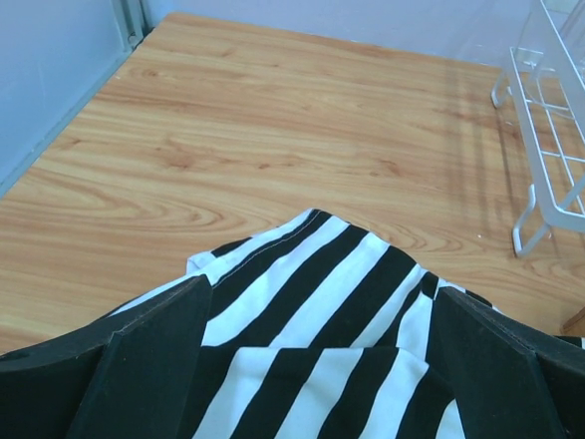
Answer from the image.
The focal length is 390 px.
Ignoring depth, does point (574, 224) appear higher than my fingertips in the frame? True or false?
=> True.
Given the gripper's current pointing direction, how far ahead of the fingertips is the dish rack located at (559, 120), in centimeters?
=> Something like 31.6 cm.
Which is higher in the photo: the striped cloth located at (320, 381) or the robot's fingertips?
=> In the photo, the robot's fingertips appear higher than the striped cloth located at (320, 381).
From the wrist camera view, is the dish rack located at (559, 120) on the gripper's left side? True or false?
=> False
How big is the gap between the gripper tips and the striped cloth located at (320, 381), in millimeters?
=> The fingertips are 71 mm from the striped cloth located at (320, 381).
